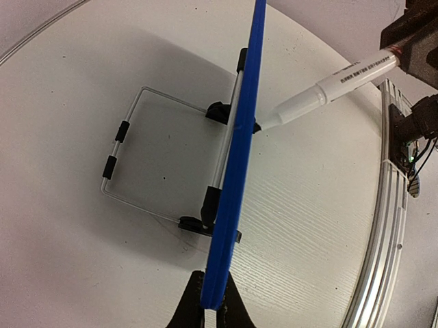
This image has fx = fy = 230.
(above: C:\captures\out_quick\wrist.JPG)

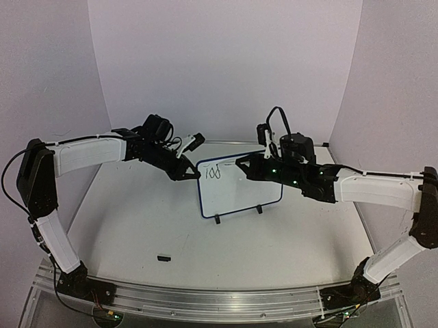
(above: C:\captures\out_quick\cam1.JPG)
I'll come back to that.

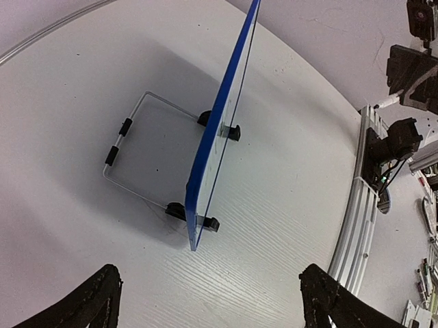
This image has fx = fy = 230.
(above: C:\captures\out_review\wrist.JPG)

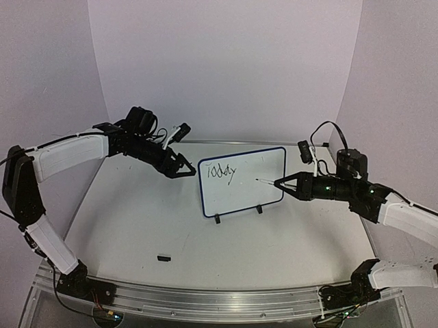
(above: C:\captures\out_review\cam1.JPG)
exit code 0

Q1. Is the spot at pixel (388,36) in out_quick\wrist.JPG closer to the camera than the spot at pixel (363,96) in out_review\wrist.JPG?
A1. Yes.

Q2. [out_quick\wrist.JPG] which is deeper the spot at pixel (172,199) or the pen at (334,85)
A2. The spot at pixel (172,199).

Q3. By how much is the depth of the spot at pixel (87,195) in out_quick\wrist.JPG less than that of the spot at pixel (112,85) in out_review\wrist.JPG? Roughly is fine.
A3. 11 cm.

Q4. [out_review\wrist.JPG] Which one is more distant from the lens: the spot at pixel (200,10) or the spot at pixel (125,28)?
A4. The spot at pixel (200,10).

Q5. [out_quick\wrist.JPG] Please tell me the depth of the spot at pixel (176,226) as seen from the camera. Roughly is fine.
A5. Around 26 cm.

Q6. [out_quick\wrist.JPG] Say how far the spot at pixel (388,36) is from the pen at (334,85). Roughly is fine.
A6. Around 5 cm.

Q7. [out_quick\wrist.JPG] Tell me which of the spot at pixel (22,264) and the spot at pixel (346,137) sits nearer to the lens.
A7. The spot at pixel (22,264).

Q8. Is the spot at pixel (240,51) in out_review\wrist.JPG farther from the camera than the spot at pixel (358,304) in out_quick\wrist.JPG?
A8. No.

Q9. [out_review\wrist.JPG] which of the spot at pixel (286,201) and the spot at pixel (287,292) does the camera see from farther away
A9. The spot at pixel (286,201).

